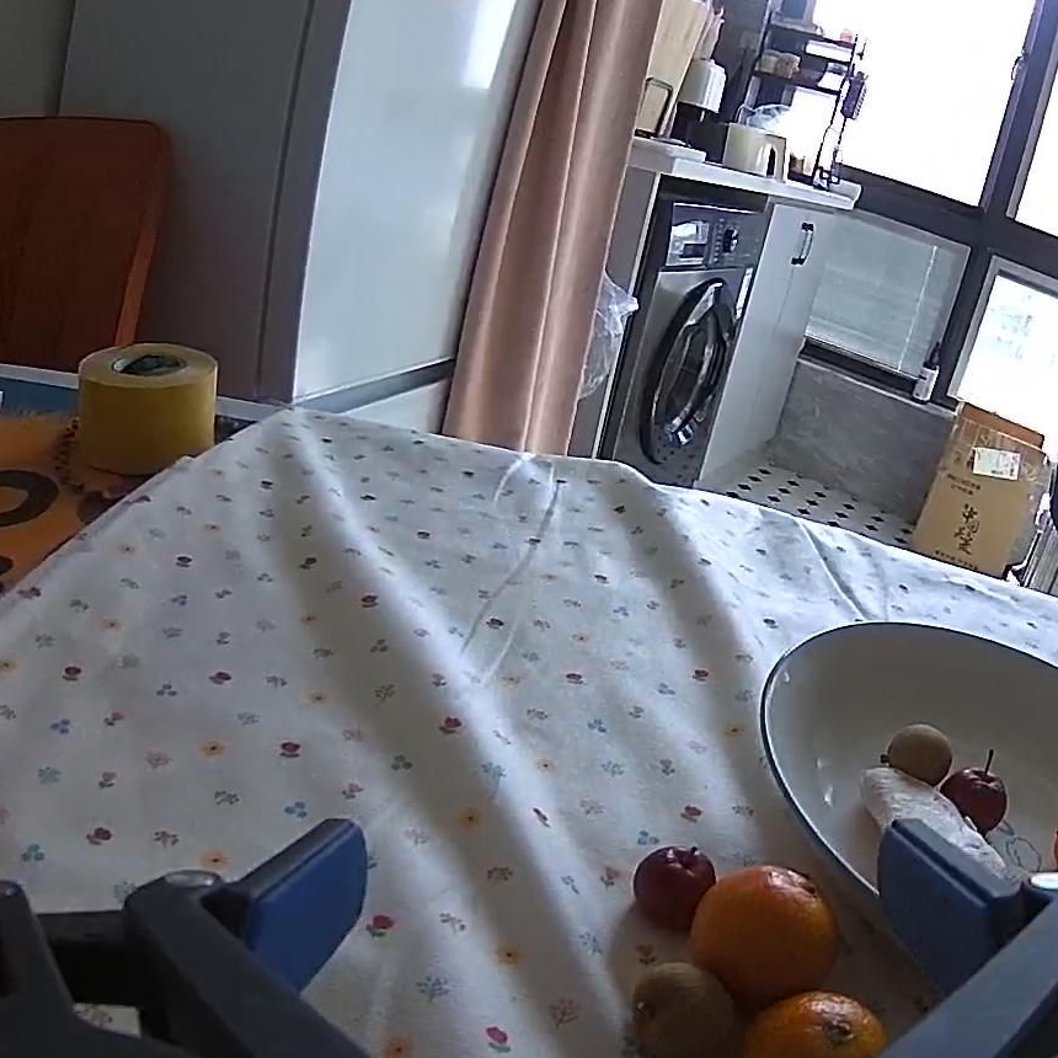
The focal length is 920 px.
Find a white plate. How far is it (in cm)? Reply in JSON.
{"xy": [844, 689], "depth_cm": 35.0}
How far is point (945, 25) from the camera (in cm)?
227.5
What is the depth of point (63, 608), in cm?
30.2
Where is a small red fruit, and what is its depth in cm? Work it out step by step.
Location: (673, 879)
Opposite edges: (650, 920), (691, 847)
Size in pixels = sqrt((691 - 650)**2 + (920 - 847)**2) = 84 px
Real size ~ 2.5 cm
Depth = focal length * real size / size in pixels = 920 * 2.5 / 84 = 27.4 cm
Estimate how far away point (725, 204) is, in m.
1.78
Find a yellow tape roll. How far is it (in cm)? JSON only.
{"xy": [147, 401], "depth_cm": 41.3}
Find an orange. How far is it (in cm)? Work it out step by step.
Location: (762, 929)
Opposite edges: (693, 960), (830, 908)
Size in pixels = sqrt((830 - 693)**2 + (960 - 908)**2) = 147 px
Real size ~ 3.9 cm
Depth = focal length * real size / size in pixels = 920 * 3.9 / 147 = 24.4 cm
